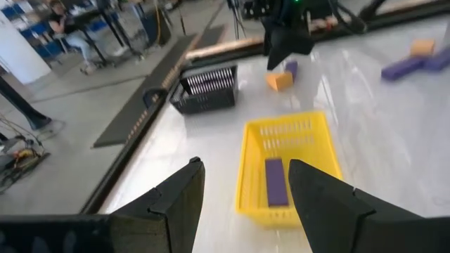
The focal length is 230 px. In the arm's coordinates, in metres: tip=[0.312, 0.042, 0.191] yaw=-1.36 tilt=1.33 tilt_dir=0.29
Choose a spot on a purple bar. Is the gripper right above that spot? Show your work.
Purple bar: pixel (275, 182)
Where the gripper would land: below the image
Error right in the image ≈ 0.009 m
Error up in the image ≈ 0.131 m
Image right, in the arm's axes = (cos(yaw), sin(yaw)) = (cos(-1.36), sin(-1.36)) = (0.209, -0.978)
Image up, in the arm's axes = (-sin(yaw), cos(yaw)) = (0.978, 0.209)
Move = error right × image right + error up × image up = 0.009 × (0.209, -0.978) + 0.131 × (0.978, 0.209) = (0.130, 0.019) m
Goal = tip + move = (0.312, 0.042) + (0.130, 0.019) = (0.442, 0.061) m
Length of the move = √(0.130² + 0.019²) = 0.131 m
Lined up (within 0.02 m)? 0.131 ≥ 0.02, so no
